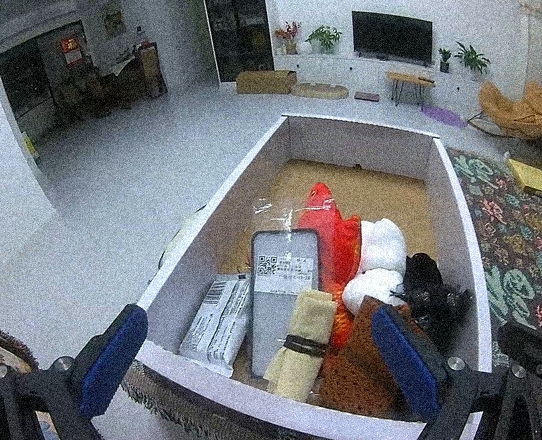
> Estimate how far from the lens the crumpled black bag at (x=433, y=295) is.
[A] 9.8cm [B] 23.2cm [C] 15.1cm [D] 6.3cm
B
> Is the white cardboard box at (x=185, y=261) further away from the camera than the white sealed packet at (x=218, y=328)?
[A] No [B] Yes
B
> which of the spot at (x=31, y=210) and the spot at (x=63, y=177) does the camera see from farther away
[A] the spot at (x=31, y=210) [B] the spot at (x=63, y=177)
B
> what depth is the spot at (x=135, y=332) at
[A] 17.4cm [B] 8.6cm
B
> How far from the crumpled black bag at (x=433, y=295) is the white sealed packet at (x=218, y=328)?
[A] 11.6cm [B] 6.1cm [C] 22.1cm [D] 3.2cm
C
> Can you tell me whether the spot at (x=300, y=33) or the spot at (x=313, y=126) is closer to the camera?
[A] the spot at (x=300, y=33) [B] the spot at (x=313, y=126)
B
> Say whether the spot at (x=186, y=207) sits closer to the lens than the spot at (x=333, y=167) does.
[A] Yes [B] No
B
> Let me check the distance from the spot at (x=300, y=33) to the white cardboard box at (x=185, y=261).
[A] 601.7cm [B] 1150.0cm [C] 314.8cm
C
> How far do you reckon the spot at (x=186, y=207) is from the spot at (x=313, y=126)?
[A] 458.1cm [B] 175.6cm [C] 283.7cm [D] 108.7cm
D
